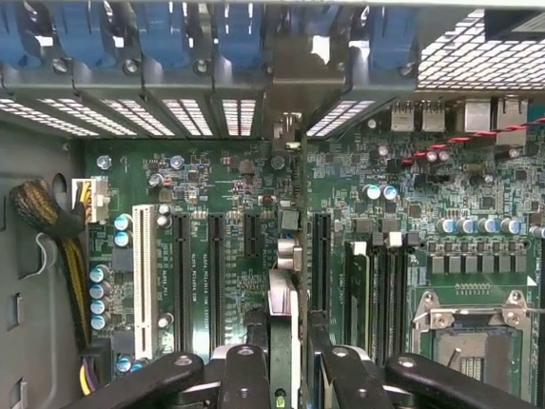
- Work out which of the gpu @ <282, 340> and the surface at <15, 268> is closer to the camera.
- The gpu @ <282, 340>
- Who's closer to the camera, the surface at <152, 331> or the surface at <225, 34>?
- The surface at <225, 34>
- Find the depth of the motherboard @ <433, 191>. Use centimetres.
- 22.8 cm
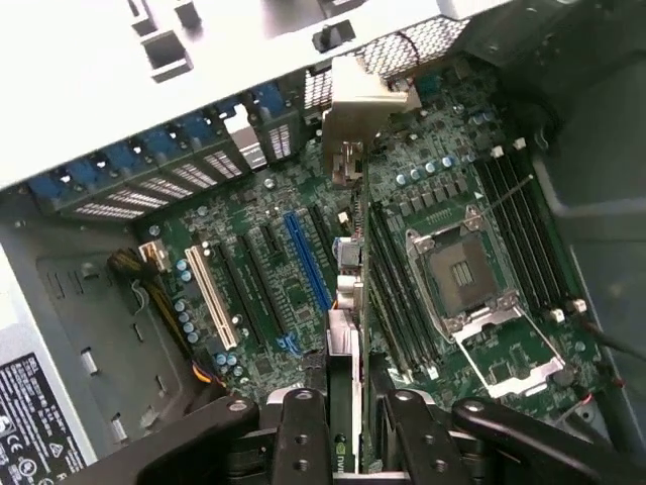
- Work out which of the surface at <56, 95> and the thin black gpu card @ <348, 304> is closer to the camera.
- The thin black gpu card @ <348, 304>
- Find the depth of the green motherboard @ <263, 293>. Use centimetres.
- 31.6 cm
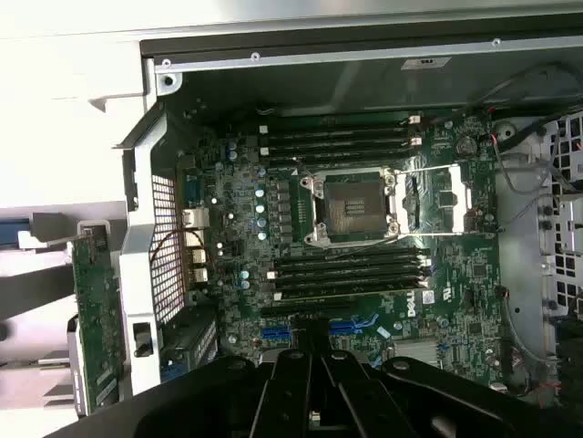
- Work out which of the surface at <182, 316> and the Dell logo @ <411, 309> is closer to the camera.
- The surface at <182, 316>
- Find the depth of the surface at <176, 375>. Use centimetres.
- 23.6 cm
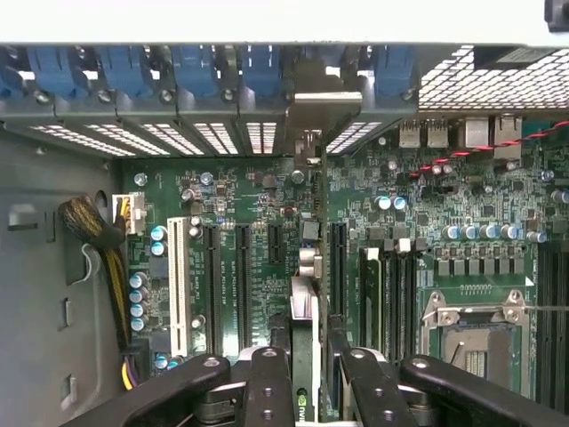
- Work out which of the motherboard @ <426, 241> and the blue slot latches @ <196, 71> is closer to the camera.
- The blue slot latches
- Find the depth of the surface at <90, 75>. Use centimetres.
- 11.0 cm
